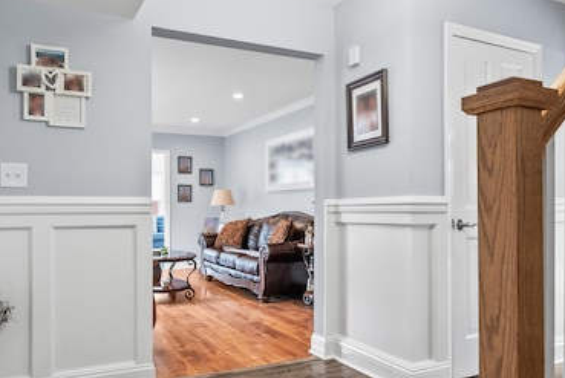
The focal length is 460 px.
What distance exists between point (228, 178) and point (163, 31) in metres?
5.81

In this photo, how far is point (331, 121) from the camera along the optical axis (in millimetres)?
3263

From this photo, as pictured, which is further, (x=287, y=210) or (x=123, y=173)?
(x=287, y=210)

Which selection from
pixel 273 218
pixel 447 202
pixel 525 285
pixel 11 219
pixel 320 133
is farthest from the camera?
pixel 273 218

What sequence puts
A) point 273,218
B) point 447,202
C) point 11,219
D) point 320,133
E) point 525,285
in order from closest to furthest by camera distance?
point 525,285, point 11,219, point 447,202, point 320,133, point 273,218

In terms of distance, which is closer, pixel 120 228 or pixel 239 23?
pixel 120 228

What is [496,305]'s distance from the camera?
3.06 ft

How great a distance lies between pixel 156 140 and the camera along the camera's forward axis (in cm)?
792

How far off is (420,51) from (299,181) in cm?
379

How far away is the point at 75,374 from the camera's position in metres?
2.29

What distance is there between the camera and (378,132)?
2897 millimetres

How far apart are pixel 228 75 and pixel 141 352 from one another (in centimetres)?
341

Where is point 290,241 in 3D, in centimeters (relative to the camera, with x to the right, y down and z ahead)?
(7, 61, 528)

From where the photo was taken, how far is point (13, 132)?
2.25 meters

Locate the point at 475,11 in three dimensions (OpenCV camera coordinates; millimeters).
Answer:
(1174, -1086, 3016)

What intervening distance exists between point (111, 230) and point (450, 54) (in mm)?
2236

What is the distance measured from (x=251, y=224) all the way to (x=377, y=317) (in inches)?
143

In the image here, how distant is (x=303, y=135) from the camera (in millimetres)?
6445

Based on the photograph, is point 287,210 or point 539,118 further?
point 287,210

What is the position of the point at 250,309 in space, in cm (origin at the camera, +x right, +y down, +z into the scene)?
(-34, 124, 459)

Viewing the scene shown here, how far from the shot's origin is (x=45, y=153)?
7.61 feet

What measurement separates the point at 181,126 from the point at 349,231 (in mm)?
5308

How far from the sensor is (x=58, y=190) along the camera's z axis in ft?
7.66
